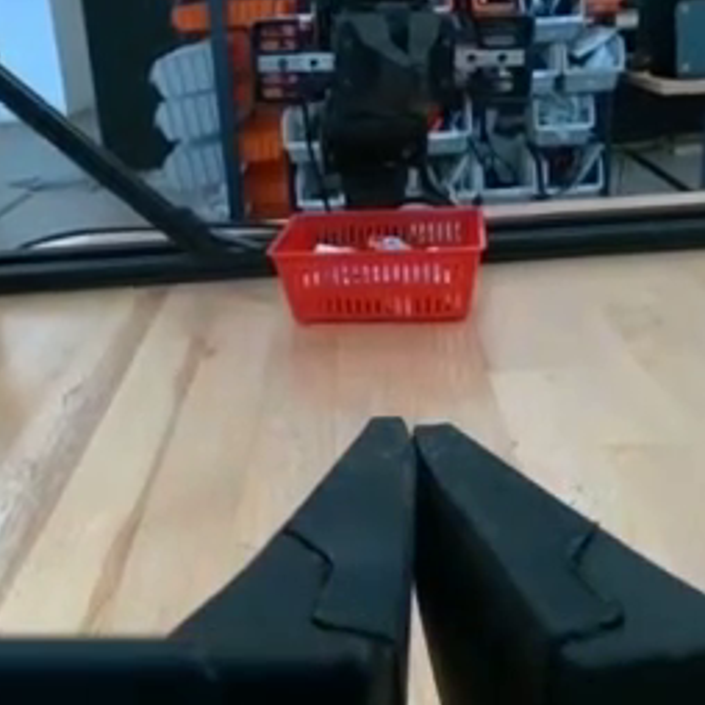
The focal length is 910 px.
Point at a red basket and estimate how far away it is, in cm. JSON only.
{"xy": [376, 259], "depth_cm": 64.4}
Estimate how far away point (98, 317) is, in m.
0.723
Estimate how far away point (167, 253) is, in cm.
80.4
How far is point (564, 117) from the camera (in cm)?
202.0
